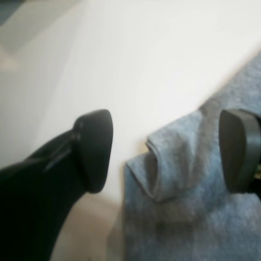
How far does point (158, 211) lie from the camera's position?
21.1 cm

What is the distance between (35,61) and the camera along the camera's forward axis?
338 millimetres

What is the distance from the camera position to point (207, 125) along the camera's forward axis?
0.640ft

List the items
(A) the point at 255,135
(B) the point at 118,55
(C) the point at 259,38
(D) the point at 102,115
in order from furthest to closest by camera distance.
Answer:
(B) the point at 118,55
(C) the point at 259,38
(D) the point at 102,115
(A) the point at 255,135

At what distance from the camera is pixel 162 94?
9.00 inches

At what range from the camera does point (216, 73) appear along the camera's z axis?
0.658 feet

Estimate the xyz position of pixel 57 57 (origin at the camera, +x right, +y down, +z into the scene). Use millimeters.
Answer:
(-104, -107, 317)

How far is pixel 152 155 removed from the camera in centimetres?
22.3

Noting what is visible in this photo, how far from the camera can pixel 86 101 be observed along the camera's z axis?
0.924ft

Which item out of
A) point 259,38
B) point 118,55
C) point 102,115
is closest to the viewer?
point 102,115

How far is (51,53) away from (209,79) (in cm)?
24.3

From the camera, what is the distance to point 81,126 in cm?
8.6

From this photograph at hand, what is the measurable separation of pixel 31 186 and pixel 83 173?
2.2 cm

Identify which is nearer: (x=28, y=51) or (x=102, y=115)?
(x=102, y=115)

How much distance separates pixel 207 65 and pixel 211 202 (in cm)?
14.6

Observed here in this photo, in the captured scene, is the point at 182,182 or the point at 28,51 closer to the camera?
the point at 182,182

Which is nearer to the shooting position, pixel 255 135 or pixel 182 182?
pixel 255 135

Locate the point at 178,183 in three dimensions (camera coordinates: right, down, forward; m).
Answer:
(0.051, 0.056, 0.204)

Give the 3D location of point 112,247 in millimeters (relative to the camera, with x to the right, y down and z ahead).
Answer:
(-20, 137, 237)

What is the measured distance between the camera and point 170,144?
215mm

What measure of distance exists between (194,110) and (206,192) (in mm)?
87

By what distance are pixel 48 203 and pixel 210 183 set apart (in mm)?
158

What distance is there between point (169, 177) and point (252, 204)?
0.281 feet
